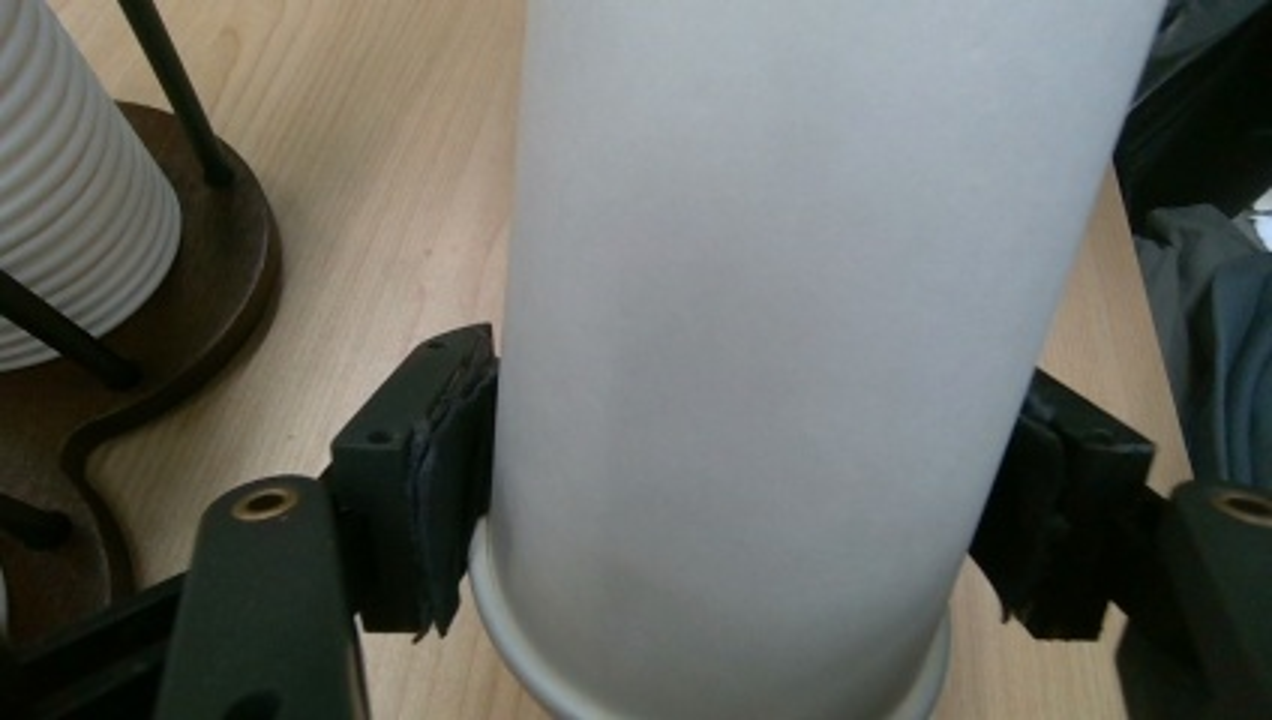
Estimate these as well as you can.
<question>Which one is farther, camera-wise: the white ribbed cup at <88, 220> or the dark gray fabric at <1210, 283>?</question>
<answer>dark gray fabric</answer>
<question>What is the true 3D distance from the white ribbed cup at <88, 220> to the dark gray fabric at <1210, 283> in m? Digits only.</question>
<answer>0.372</answer>
